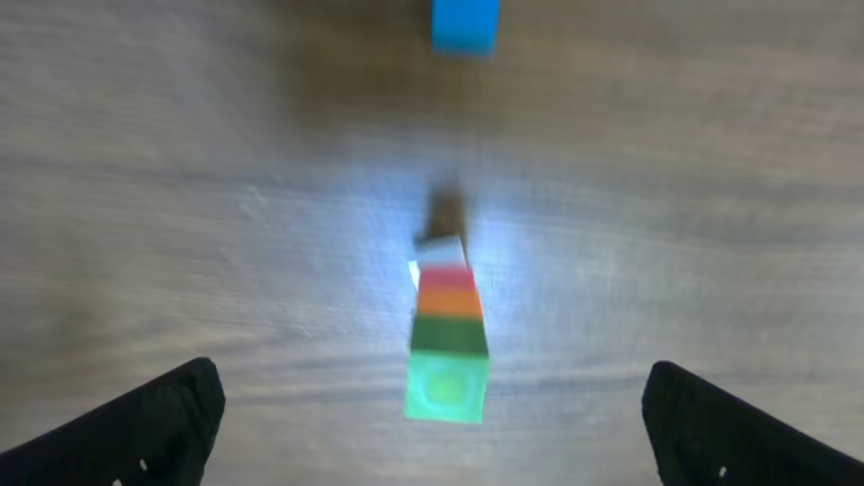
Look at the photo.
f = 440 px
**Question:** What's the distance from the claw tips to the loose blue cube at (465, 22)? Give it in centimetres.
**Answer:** The gap is 13.8 cm.

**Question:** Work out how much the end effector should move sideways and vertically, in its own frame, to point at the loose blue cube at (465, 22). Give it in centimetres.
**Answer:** Aligning the claw with the loose blue cube at (465, 22) in the gripper's own frame takes 1.1 cm right and 7.0 cm up.

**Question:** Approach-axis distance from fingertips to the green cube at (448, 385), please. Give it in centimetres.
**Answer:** 3.1 cm along the approach axis.

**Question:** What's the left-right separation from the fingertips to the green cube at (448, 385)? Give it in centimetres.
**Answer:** It comes to 0.5 cm right.

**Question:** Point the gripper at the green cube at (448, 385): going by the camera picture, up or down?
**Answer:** Head down to aim at the green cube at (448, 385).

